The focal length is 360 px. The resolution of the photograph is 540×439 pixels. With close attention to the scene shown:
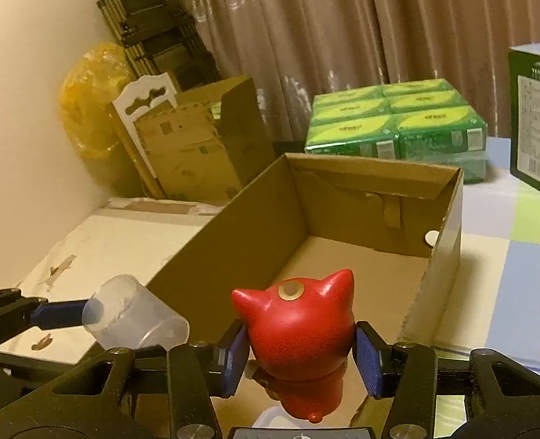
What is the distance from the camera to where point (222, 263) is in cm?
37.5

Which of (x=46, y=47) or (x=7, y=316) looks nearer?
(x=7, y=316)

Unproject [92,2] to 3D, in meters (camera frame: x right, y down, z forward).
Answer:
(-0.857, -1.034, 1.342)

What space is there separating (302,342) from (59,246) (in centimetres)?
162.1

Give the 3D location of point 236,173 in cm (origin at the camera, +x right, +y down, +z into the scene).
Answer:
(-11.3, -15.3, 119.7)

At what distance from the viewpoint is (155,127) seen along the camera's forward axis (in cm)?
123.5

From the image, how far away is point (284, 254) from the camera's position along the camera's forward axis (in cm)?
45.9

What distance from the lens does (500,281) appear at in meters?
0.337

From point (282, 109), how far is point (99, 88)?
0.915 meters

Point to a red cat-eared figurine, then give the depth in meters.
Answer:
(298, 329), 0.119 meters

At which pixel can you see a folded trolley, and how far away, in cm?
[143, 24], 153.0 cm

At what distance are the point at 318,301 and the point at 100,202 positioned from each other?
5.525 ft

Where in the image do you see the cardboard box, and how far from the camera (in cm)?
[445, 241], 26.4 cm

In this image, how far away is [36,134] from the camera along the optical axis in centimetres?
127.3

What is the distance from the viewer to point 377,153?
19.08 inches

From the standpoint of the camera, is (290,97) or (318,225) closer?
(318,225)

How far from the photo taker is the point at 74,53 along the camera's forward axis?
133.9cm

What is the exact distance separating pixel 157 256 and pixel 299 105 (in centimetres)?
105.9

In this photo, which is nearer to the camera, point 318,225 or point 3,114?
point 318,225

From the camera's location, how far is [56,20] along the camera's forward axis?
122.4 centimetres
